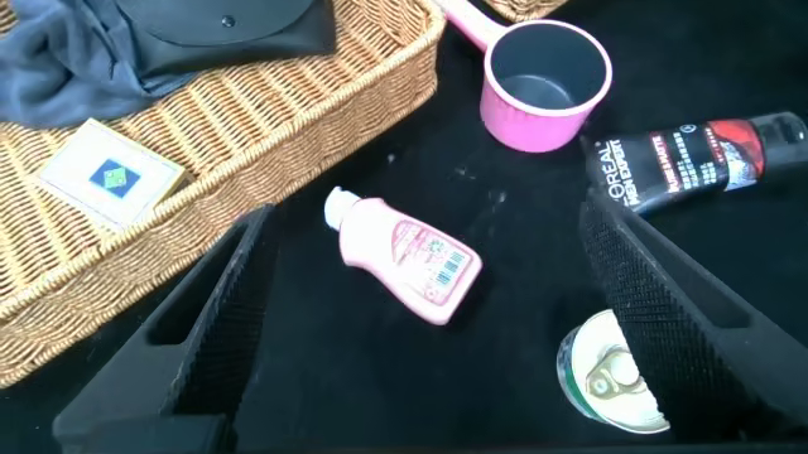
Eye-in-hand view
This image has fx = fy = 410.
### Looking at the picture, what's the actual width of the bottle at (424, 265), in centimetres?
about 4.6 centimetres

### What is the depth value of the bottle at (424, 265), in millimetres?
about 257 millimetres

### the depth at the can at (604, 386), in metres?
about 0.224 metres

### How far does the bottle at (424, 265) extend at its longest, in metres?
about 0.111 metres

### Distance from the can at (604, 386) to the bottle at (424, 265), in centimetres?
about 12.1 centimetres

